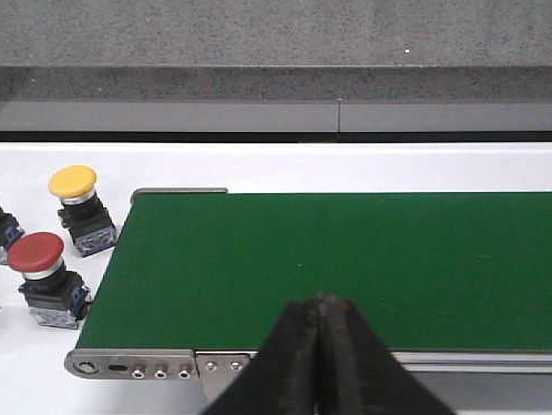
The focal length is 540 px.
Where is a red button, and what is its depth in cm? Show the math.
Location: (37, 252)
Endpoints: (8, 252), (61, 252)
Size in pixels = 61 - 8 = 53 px
Physical size ≈ 3.7 cm
Depth = focal length · physical size / size in pixels = 540 · 3.7 / 53 = 37.7 cm
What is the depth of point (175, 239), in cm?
40.9
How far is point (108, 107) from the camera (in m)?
0.593
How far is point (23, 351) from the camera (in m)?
0.417
